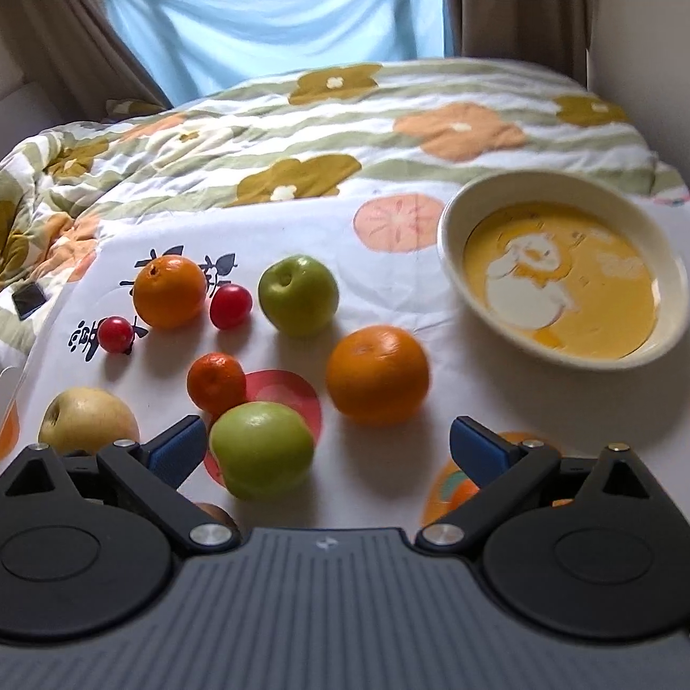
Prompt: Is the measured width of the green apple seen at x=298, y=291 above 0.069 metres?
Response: nope

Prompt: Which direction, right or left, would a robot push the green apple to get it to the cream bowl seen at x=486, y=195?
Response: right

